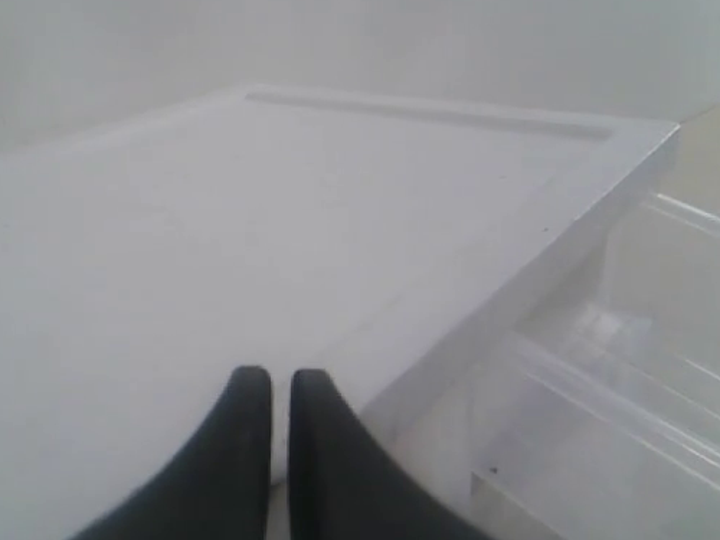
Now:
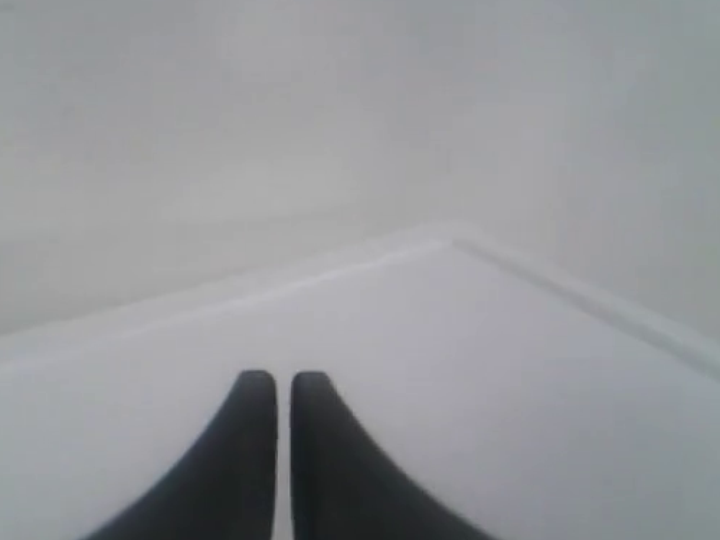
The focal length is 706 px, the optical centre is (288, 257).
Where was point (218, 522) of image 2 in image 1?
on the gripper
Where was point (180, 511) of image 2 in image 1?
on the gripper
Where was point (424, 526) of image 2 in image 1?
on the gripper
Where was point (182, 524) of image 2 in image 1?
on the gripper
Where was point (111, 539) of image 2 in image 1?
on the gripper
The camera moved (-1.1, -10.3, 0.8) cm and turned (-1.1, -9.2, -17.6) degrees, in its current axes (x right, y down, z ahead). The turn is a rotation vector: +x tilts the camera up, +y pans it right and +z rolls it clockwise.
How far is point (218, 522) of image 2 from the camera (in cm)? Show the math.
Match in image 1: it moves with the camera, so can't triangulate
Estimated depth ≈ 7.2 cm
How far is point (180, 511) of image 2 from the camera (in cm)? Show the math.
Match in image 1: it moves with the camera, so can't triangulate
Estimated depth ≈ 7.3 cm
